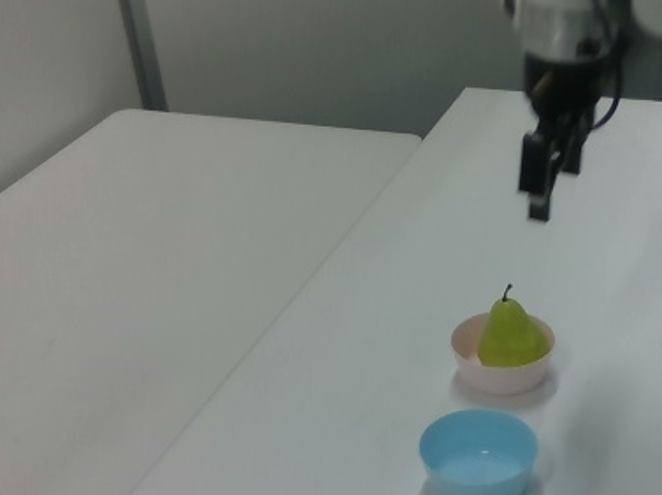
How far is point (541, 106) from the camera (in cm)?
98.2
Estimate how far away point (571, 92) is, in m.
0.963
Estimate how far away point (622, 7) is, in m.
0.821
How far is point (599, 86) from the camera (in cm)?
97.5
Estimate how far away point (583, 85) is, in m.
0.960
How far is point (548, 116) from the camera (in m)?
0.984
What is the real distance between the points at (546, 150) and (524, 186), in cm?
4.7
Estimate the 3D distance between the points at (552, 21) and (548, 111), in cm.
8.9
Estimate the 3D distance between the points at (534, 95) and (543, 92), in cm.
1.2
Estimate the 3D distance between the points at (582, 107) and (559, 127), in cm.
2.7
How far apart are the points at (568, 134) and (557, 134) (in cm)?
2.0
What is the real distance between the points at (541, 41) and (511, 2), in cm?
7.9
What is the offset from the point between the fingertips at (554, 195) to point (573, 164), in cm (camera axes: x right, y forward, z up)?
2.2, 1.8, 3.6
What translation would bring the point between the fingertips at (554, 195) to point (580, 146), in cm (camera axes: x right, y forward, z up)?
2.7, 0.1, 5.0
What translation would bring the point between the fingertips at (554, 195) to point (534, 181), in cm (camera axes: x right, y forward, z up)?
-2.9, -7.3, 0.1
